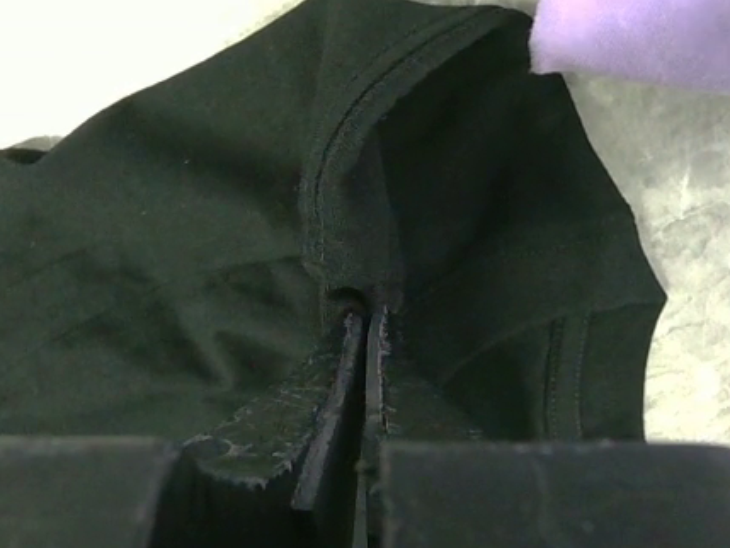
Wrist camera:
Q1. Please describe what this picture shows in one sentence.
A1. A dark gripper with worn fingertips is positioned at a folded, stitched black garment lying on a pale, mottled surface, with part of a light purple object at the upper right.

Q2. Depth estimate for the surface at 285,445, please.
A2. 7.7 cm.

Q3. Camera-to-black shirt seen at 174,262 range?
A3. 19.8 cm.

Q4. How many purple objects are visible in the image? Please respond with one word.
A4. One

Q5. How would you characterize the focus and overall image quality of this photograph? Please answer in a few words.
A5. Somewhat soft and grainy

